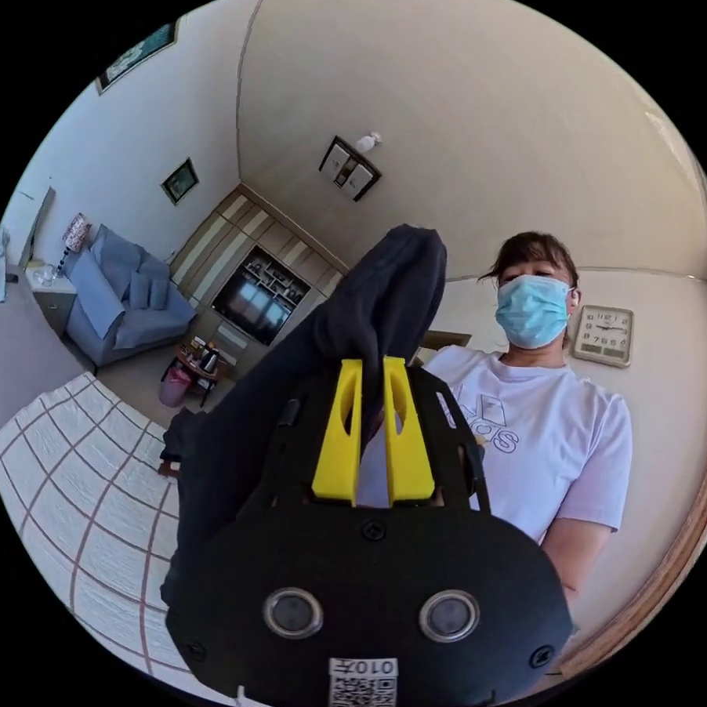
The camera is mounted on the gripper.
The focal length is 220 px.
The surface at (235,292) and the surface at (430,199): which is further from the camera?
the surface at (235,292)

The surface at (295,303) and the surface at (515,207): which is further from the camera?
the surface at (295,303)

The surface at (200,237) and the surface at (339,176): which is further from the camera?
the surface at (200,237)

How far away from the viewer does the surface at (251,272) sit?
3.88m

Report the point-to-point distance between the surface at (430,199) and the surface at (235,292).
3.61m

